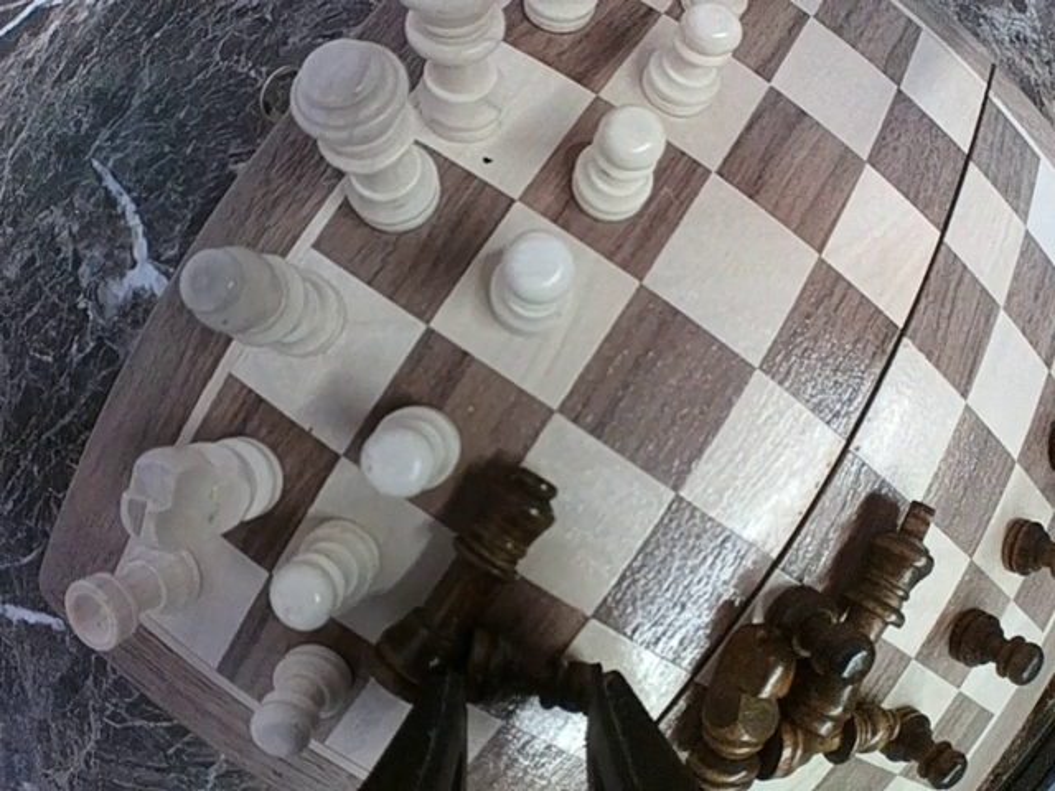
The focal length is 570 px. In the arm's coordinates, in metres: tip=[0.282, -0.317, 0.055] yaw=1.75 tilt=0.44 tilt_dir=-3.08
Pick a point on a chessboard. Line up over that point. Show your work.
Chessboard: pixel (800, 350)
Where the gripper would land: (523, 671)
Error right in the picture ≈ 0.060 m
Error up in the picture ≈ 0.063 m
Picture right, in the arm's axes = (cos(yaw), sin(yaw)) = (cos(1.75), sin(1.75)) = (-0.178, 0.984)
Picture up, in the arm's axes = (-sin(yaw), cos(yaw)) = (-0.984, -0.178)
Move = error right · picture right + error up · picture up = 0.060 · (-0.178, 0.984) + 0.063 · (-0.984, -0.178) = (-0.073, 0.048) m
Goal = tip + move = (0.282, -0.317) + (-0.073, 0.048) = (0.209, -0.269) m
Distance to move = √((-0.073)² + 0.048²) = 0.087 m
Lined up before moving (within 0.02 m)? 0.087 ≥ 0.02, so no
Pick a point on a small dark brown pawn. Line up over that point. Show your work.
Small dark brown pawn: pixel (976, 641)
Where the gripper would land: (523, 671)
Error right in the picture ≈ 0.120 m
Error up in the picture ≈ -0.013 m, ignoring height (the point only appears above the landing spot because of the viewpoint)
Picture right, in the arm's axes = (cos(yaw), sin(yaw)) = (cos(1.75), sin(1.75)) = (-0.178, 0.984)
Picture up, in the arm's axes = (-sin(yaw), cos(yaw)) = (-0.984, -0.178)
Move = error right · picture right + error up · picture up = 0.120 · (-0.178, 0.984) + (-0.013) · (-0.984, -0.178) = (-0.009, 0.120) m
Goal = tip + move = (0.282, -0.317) + (-0.009, 0.120) = (0.273, -0.197) m
Distance to move = √((-0.009)² + 0.120²) = 0.120 m
Lined up before moving (within 0.02 m)? 0.120 ≥ 0.02, so no
